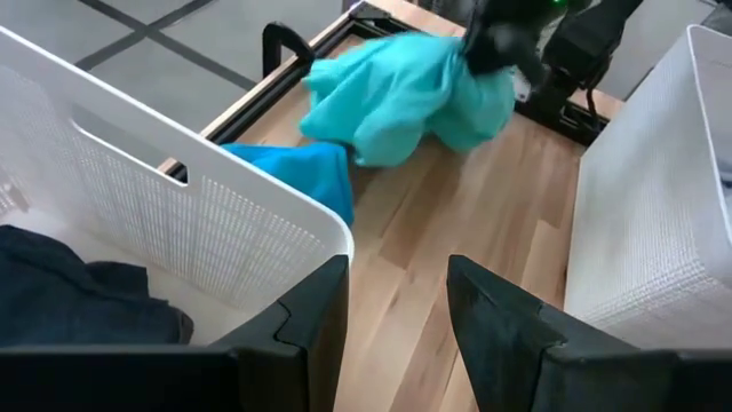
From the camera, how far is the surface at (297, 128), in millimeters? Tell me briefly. The depth of the surface at (297, 128) is 525 millimeters.
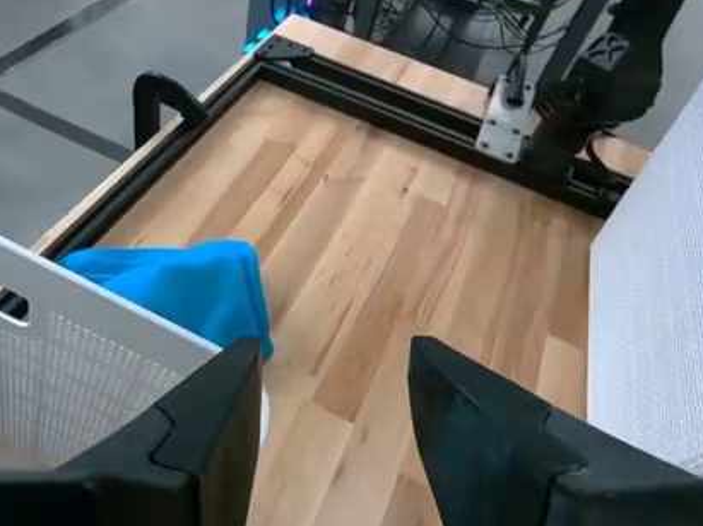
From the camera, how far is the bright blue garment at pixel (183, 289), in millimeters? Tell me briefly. The depth of the bright blue garment at pixel (183, 289) is 416 millimeters.
